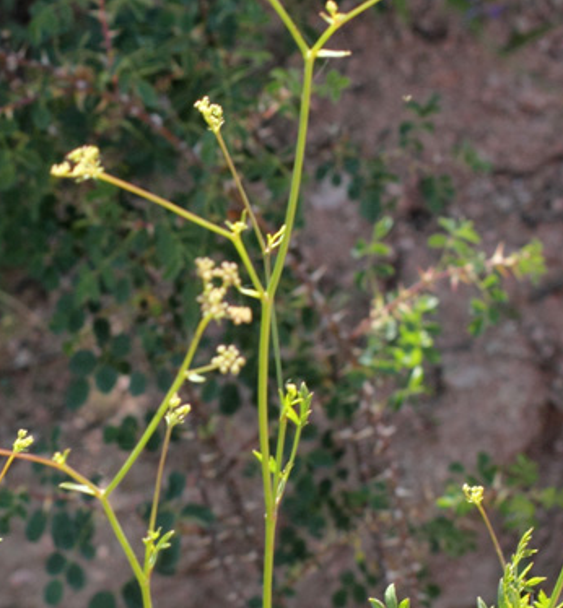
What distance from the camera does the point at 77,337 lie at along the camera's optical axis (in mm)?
2217

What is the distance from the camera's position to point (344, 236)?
3000mm

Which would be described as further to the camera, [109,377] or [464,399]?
[464,399]

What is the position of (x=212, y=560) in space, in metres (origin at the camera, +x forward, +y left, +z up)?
(2.46, 0.13, -0.48)

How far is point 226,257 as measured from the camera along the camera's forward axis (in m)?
2.28

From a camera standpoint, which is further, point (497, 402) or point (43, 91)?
point (497, 402)

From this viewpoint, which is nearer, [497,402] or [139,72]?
[139,72]

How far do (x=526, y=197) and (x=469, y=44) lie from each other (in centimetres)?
40

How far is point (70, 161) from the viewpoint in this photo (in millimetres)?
1717

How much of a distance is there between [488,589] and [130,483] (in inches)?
30.8

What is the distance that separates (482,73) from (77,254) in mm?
1267

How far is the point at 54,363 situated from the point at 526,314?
3.50ft

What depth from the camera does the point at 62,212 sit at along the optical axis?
234 centimetres

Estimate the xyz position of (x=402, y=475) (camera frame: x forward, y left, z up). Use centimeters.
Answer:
(278, -26, -36)

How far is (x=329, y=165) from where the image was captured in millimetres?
2266

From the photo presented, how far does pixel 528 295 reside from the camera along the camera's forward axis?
2966 mm

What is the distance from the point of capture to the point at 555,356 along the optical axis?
2.93 meters

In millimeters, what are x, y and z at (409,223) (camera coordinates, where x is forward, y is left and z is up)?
(3031, -292, 183)

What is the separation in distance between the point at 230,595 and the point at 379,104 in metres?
1.19

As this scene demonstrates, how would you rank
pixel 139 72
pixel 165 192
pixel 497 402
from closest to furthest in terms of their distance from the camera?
pixel 139 72 < pixel 165 192 < pixel 497 402

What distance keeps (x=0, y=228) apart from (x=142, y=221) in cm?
36

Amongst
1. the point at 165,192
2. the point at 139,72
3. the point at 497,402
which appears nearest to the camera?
the point at 139,72

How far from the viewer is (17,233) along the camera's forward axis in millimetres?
2308
